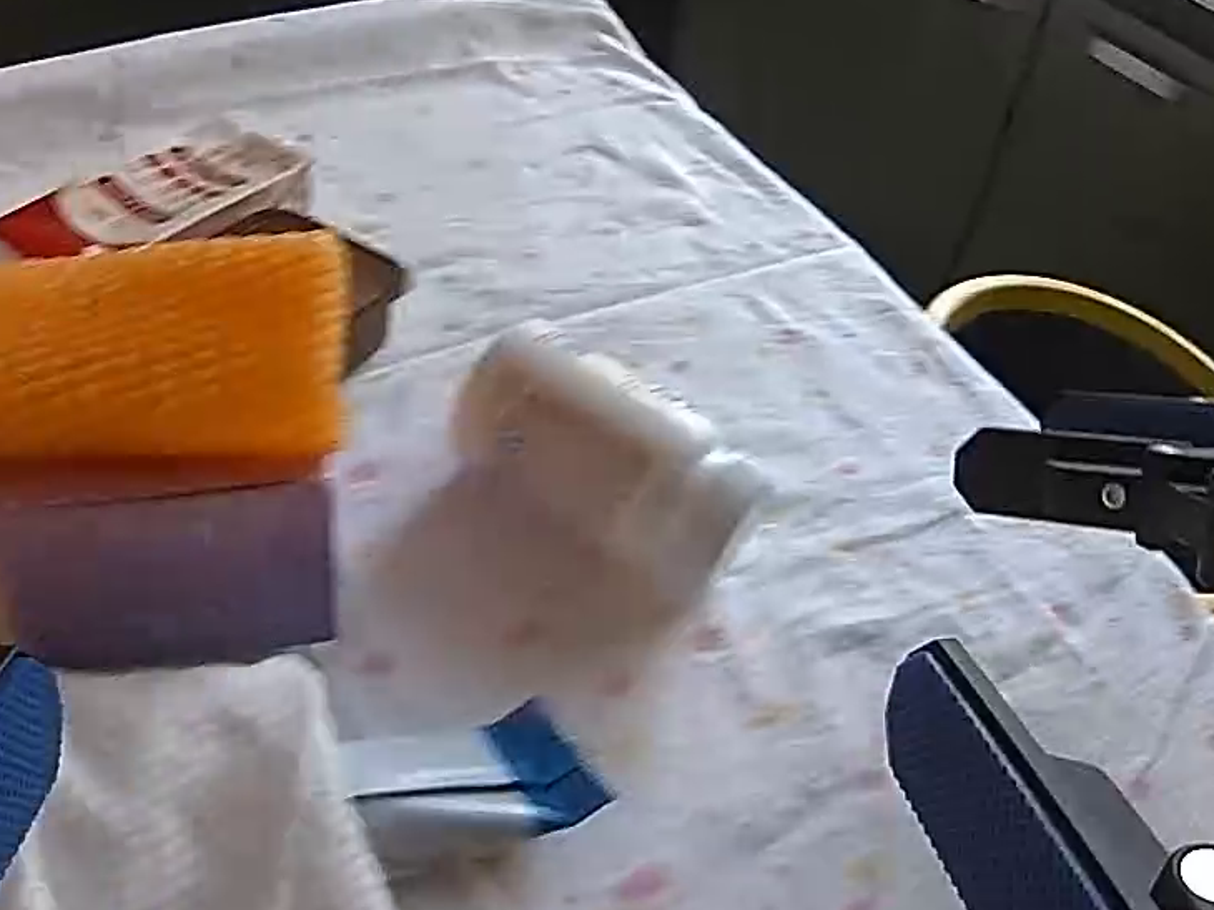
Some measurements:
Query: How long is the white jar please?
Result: 8.4 centimetres
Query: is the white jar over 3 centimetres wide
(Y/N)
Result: Y
